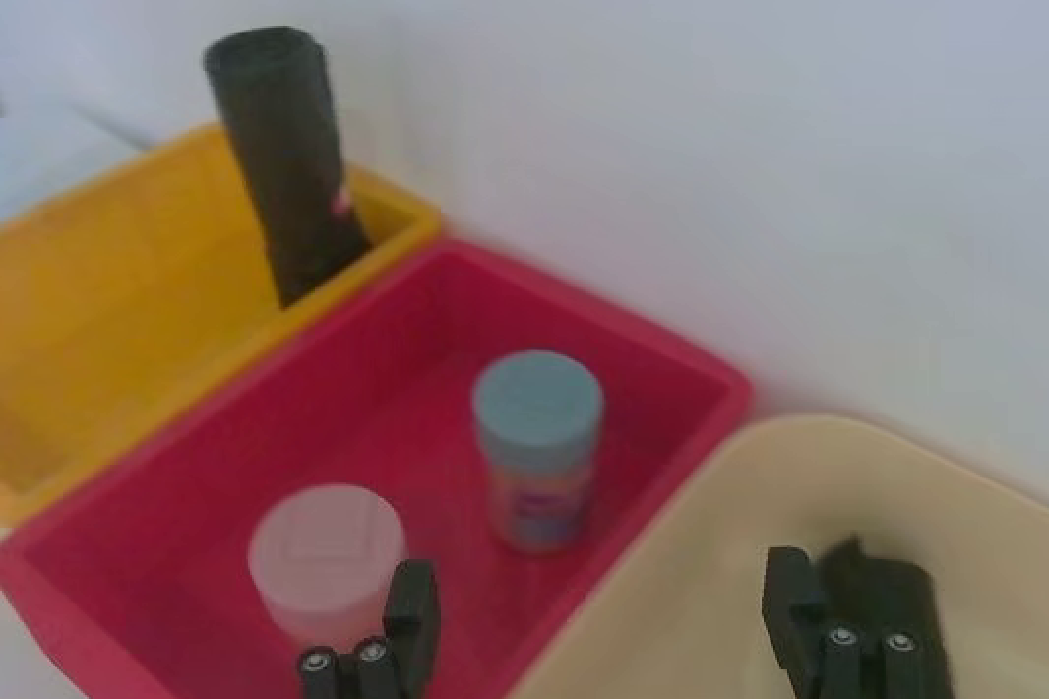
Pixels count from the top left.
### Looking at the plain black roll, how wide is it?
About 4.3 cm.

### The length of the plain black roll is what?
About 10.9 cm.

